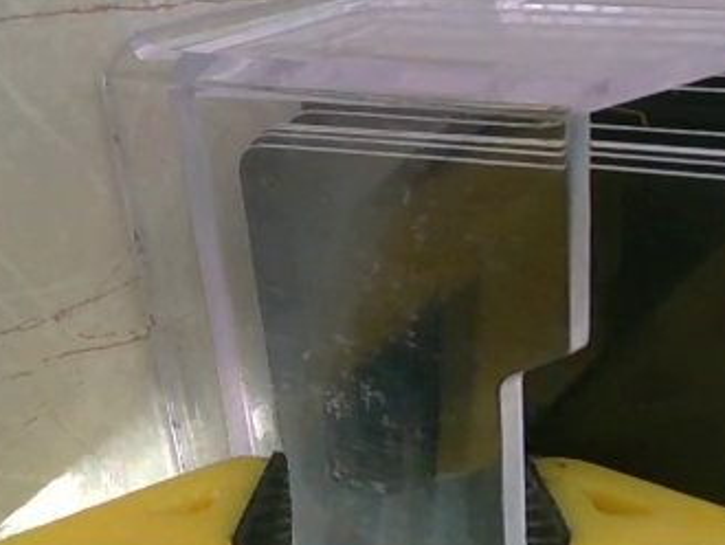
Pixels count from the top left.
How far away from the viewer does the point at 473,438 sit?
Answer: about 85 millimeters
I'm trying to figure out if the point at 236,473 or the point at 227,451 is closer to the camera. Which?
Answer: the point at 236,473
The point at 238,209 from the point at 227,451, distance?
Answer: about 33 millimeters
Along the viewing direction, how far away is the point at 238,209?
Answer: about 98 millimeters
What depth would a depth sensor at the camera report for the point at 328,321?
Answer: about 91 millimeters
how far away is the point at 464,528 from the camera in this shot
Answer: about 90 millimeters
